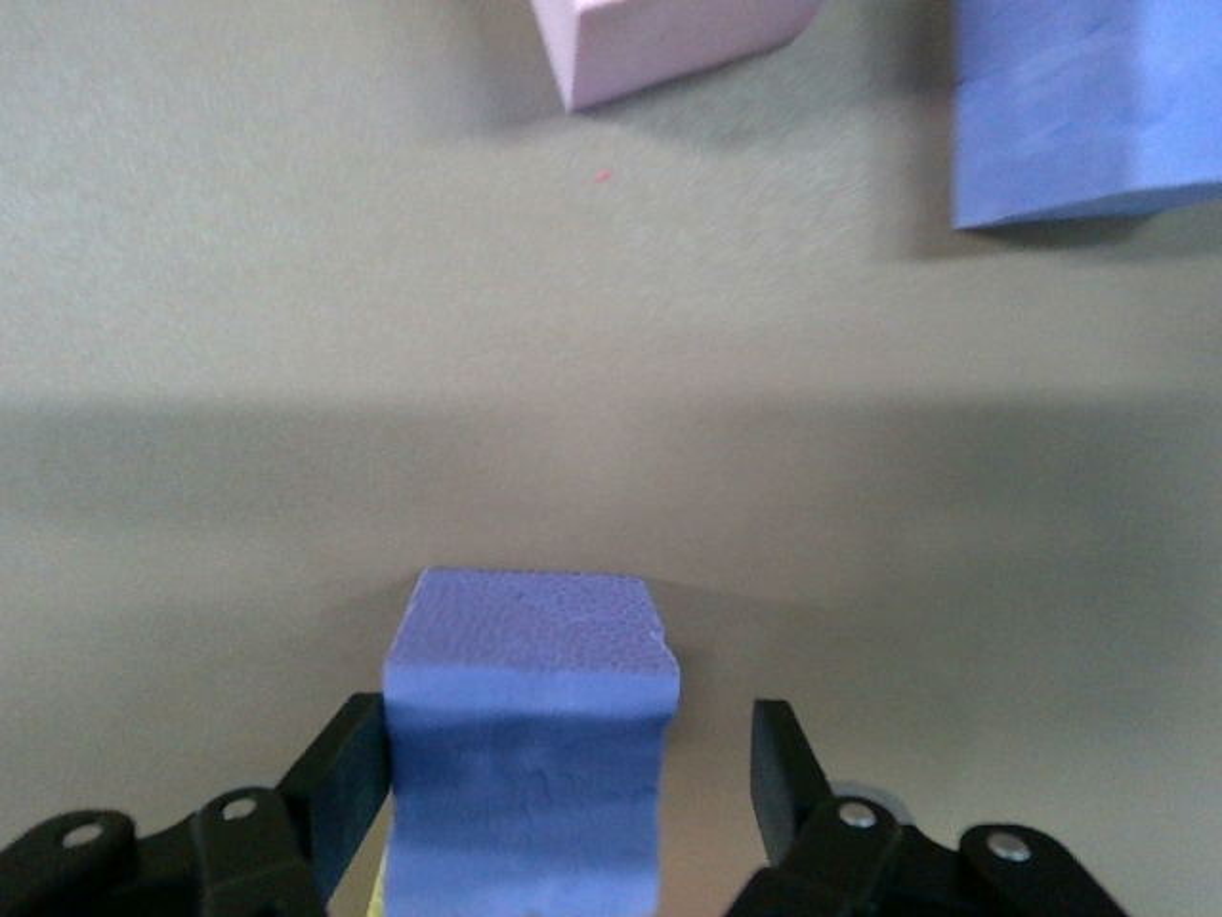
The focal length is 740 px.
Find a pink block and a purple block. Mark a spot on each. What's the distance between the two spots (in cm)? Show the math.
Pink block: at (613, 48), depth ≈ 14.1 cm
Purple block: at (531, 682), depth ≈ 14.3 cm
Gap in the image plane ≈ 12.3 cm
Depth gap = 14.3 - 14.1 = 0.2 cm
Distance = sqrt(gap in the image plane^2 + depth gap^2) = sqrt(12.3^2 + 0.2^2) = 12.3 cm
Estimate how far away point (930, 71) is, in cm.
18.3
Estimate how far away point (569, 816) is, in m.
0.149
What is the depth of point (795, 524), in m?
0.205
